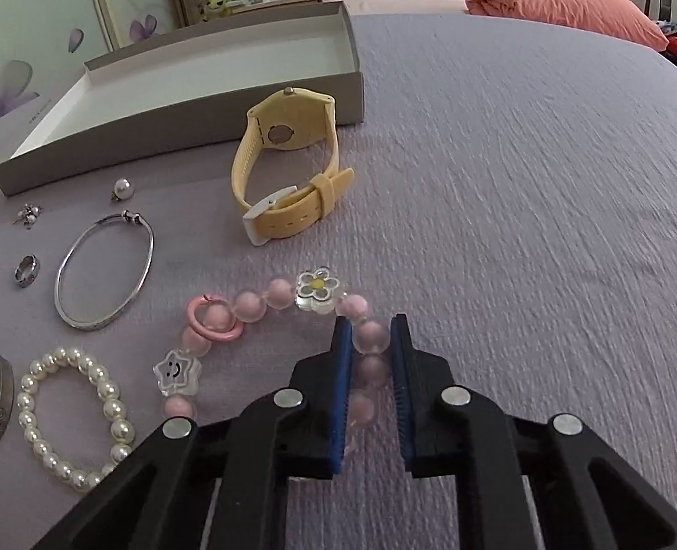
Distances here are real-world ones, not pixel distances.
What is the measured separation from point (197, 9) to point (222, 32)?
191.8cm

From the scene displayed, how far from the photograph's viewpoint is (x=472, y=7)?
1.141 metres

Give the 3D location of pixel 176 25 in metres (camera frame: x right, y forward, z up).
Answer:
(-1.011, 1.637, 1.436)

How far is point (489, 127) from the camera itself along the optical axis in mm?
198

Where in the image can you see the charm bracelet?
(254, 308)

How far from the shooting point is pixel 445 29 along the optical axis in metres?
0.312

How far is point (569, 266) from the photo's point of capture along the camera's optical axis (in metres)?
0.137

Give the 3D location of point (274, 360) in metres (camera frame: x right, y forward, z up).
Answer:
(-0.024, 0.129, -0.031)

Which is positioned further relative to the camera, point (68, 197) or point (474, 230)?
point (68, 197)

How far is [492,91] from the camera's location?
22.6 cm

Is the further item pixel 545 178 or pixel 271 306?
pixel 545 178

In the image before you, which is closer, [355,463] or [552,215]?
[355,463]

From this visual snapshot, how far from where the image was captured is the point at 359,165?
0.608 ft

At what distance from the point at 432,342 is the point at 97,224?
7.52 inches

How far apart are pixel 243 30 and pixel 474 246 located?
1.097 feet

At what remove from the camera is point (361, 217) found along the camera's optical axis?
0.165 m

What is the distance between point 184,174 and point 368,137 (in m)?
0.112

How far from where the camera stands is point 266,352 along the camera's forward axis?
5.19 inches
